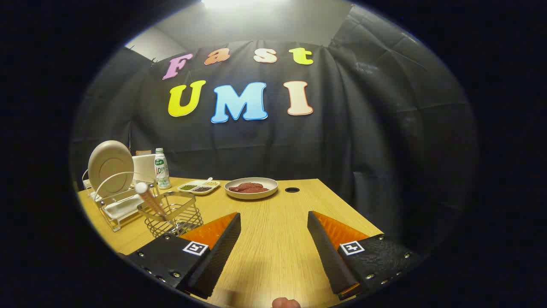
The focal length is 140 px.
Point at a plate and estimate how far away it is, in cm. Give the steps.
Pixel: (268, 183)
Edges: (225, 190), (277, 186)
Span in pixels = √((277 - 225)² + (190 - 186)²) = 52 px
Physical span ≈ 19.1 cm
Distance from the camera = focal length × physical span / span in pixels = 140 × 19.1 / 52 = 51.4 cm
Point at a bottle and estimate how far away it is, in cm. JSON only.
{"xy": [160, 161], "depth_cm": 43.1}
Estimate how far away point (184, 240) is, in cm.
6.5
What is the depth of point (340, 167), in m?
0.797
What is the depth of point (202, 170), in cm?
77.6
